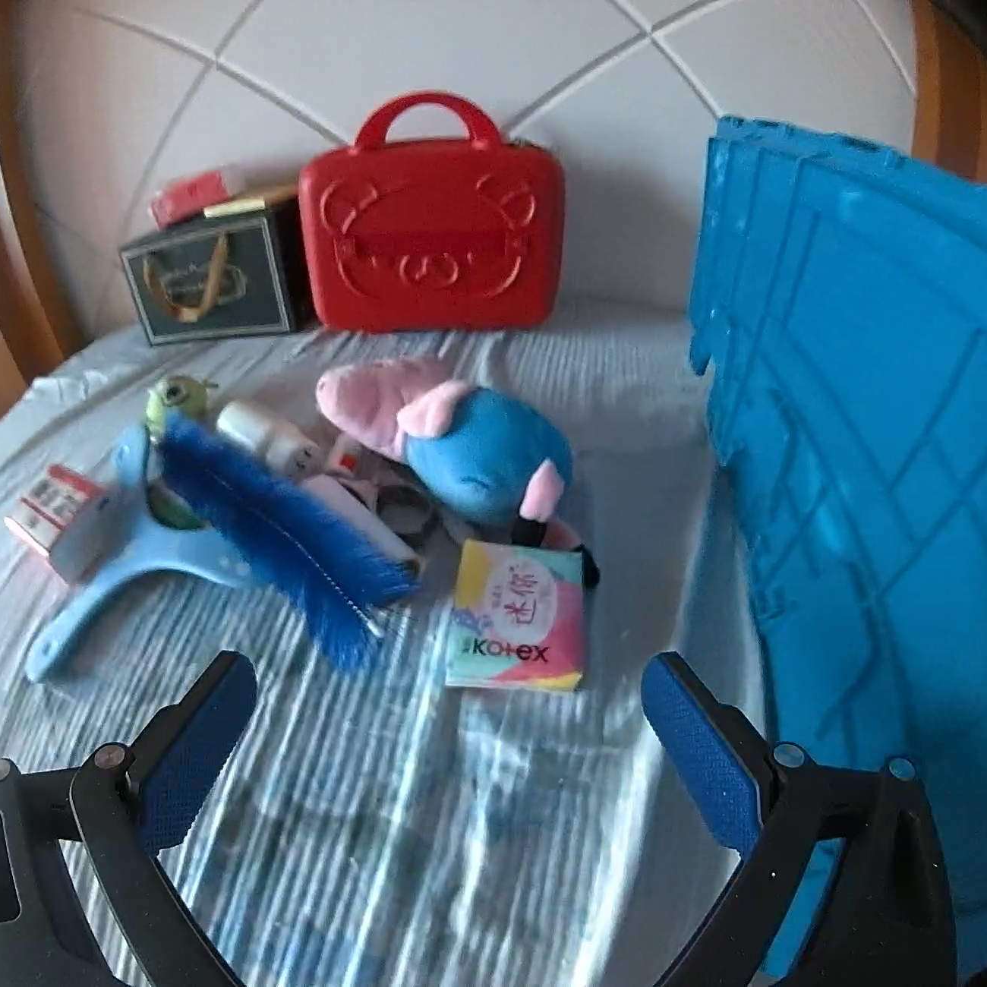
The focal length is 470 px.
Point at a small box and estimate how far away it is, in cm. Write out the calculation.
Pixel: (519, 601)
Edges: (451, 612), (583, 619)
Size in the image = √((583 - 451)² + (619 - 612)²) = 132 px
Physical size ≈ 7.4 cm
Depth = focal length · physical size / size in the image = 470 · 7.4 / 132 = 26.3 cm
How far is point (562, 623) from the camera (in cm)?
24.6
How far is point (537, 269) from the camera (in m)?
0.463
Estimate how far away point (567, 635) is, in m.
0.244
